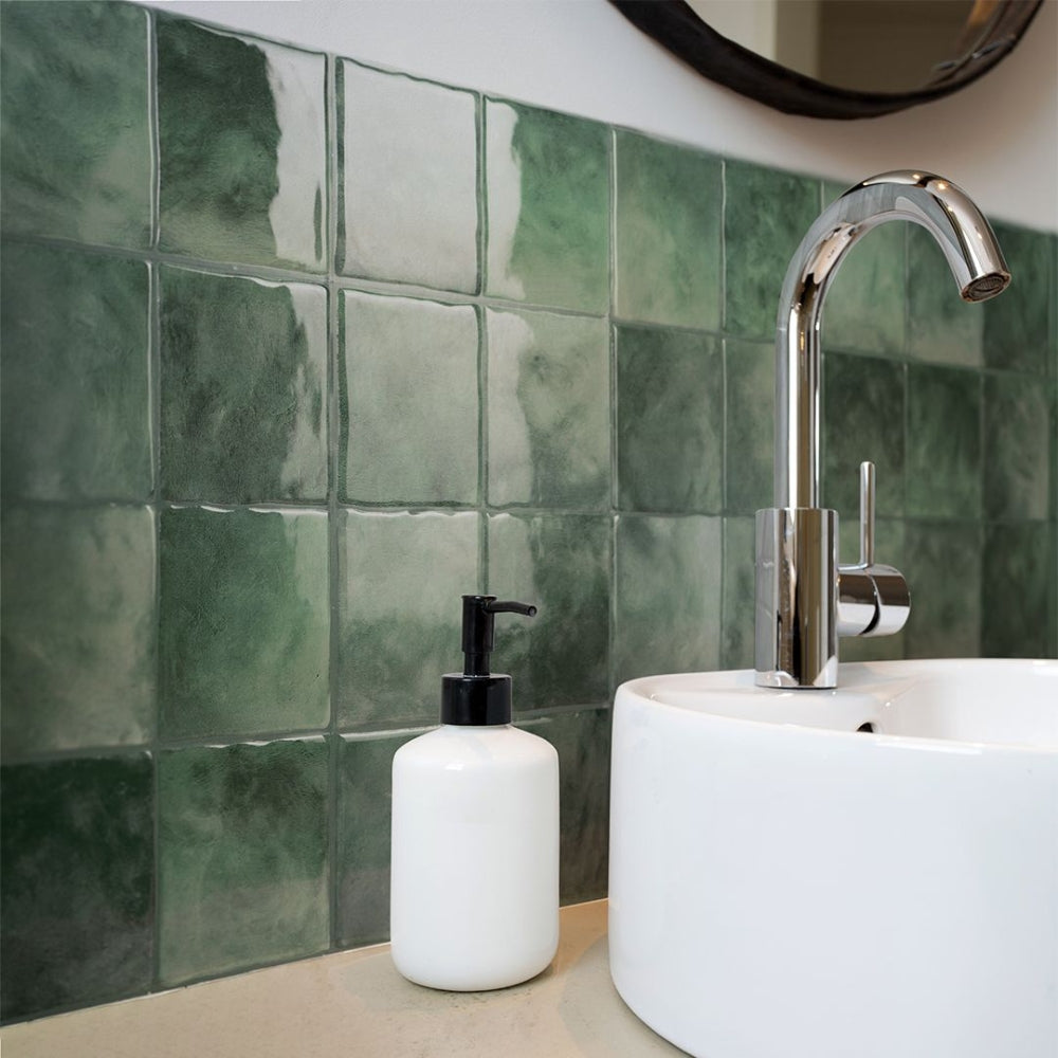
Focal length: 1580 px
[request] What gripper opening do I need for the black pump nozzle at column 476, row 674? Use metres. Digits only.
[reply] 0.028
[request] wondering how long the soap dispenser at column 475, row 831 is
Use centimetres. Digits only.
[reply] 17.4
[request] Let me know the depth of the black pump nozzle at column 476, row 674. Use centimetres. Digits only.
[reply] 71.7
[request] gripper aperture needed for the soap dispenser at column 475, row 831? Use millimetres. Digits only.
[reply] 73
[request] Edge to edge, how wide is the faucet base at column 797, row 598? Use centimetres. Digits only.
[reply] 3.9
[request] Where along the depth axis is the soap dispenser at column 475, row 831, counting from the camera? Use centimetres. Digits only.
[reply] 69.3
